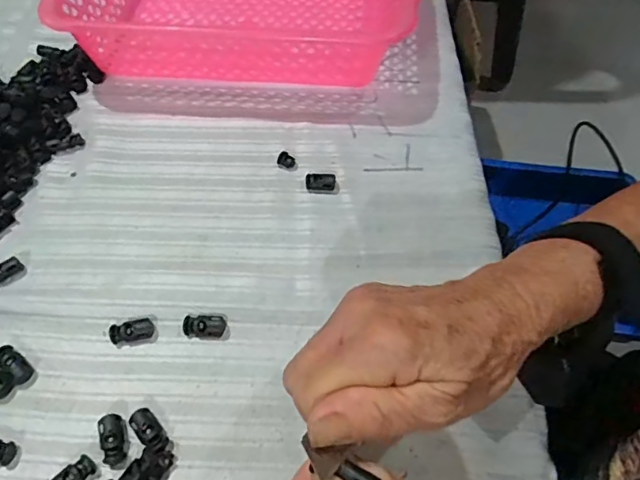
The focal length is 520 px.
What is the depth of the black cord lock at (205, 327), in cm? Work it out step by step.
Endpoints: (182, 327), (227, 327)
Real size ≈ 3.0 cm
Size in pixels = 227 − 182 = 45 px
Depth = focal length × real size / size in pixels = 520 × 3.0 / 45 = 34.7 cm
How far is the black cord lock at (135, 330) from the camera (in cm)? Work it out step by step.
Endpoints: (109, 337), (156, 327)
Real size ≈ 3.2 cm
Size in pixels = √((156 − 109)² + (337 − 327)²) = 48 px
Depth = focal length × real size / size in pixels = 520 × 3.2 / 48 = 34.7 cm
